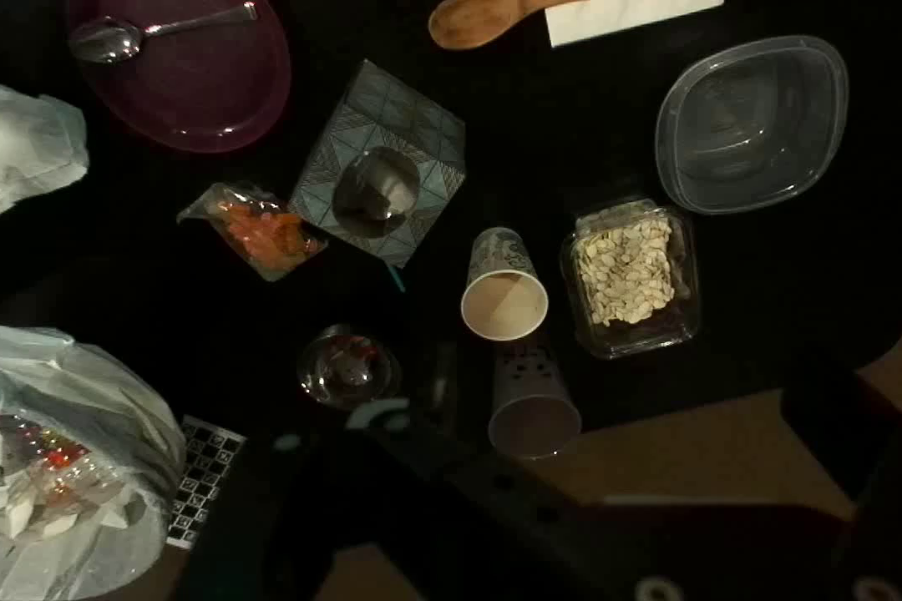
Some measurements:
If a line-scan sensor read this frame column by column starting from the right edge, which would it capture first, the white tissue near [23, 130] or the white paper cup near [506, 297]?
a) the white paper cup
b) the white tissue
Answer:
a)
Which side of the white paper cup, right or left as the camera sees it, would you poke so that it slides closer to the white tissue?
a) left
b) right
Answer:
b)
